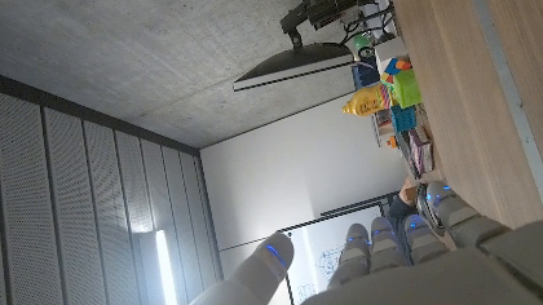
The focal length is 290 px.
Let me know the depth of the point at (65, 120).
174.0 centimeters
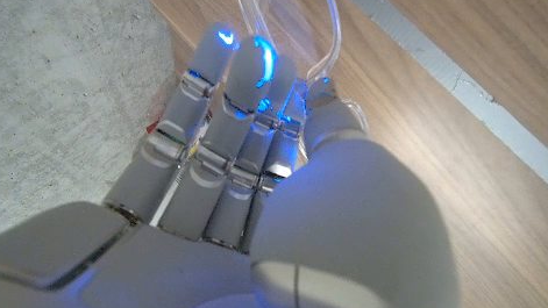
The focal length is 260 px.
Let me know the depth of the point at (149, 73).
61.1 centimeters
